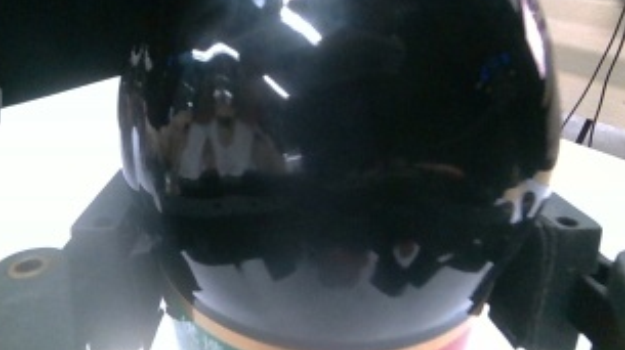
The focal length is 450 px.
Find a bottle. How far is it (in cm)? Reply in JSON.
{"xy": [341, 113], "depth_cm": 4.8}
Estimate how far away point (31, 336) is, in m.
0.050
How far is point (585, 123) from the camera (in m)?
1.330
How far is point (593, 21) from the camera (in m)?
1.225
